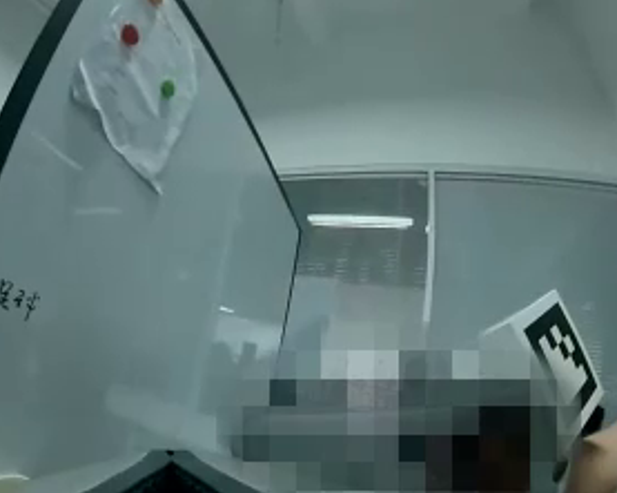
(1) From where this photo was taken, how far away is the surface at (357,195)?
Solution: 7.3 ft
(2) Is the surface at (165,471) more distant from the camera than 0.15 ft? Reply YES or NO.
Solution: YES
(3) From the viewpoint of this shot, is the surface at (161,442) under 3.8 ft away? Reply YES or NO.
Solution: YES
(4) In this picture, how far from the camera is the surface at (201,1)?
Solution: 7.5 ft
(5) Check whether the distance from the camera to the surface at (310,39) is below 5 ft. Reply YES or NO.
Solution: NO
